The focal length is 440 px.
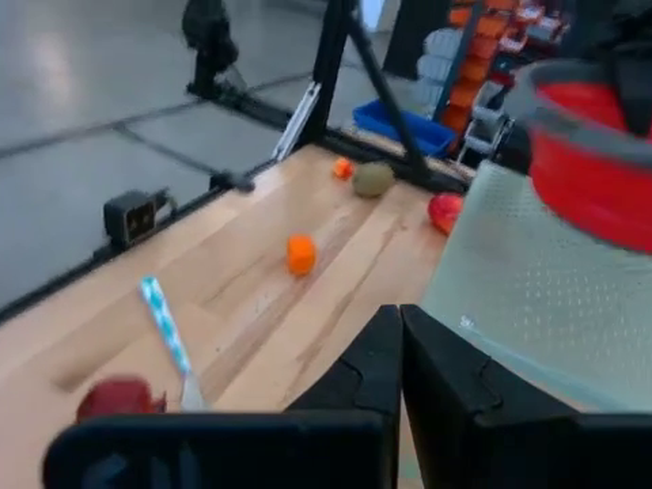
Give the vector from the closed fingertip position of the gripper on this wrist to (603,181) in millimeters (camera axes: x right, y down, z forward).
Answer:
(140, -55, 129)

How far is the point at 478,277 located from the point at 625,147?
0.126 meters

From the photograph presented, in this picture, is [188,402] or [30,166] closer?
[188,402]

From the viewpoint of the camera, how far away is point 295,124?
75.3 centimetres

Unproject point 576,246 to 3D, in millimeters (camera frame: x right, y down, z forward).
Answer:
(228, 2, 382)

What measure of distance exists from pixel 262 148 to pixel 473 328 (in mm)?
2652

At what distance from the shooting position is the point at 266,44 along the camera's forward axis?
4.354m

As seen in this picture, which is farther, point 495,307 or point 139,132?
point 139,132

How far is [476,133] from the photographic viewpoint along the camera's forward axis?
222.6 centimetres

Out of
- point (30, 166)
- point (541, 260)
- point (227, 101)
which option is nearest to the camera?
point (541, 260)

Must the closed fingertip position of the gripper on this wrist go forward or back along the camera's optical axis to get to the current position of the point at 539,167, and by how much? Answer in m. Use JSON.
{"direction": "forward", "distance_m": 0.184}

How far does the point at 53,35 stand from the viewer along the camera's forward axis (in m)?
3.573

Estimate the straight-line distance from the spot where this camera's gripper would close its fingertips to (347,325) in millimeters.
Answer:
357

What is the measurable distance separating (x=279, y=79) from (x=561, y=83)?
3.473 m

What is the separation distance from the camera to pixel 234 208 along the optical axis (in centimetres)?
59.1

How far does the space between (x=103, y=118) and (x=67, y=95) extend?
0.363 metres

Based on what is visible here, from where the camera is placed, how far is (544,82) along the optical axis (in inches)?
13.06

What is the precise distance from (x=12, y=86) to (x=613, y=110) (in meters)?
3.249

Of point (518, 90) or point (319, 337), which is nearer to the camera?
point (518, 90)

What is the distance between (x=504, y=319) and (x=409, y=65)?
4.278 metres

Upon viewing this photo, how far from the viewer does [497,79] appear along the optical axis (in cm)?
225.9

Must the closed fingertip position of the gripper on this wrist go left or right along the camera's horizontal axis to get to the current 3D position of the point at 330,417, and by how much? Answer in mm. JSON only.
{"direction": "left", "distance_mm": 17}

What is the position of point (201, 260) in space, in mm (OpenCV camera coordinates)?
(-136, 17, 494)

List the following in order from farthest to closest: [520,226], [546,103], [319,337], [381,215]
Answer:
[381,215] > [319,337] > [520,226] > [546,103]

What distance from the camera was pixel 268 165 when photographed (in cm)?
71.6

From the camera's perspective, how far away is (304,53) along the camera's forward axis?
4365 mm

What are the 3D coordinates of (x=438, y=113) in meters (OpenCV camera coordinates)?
(0.702, -0.817, 2.693)
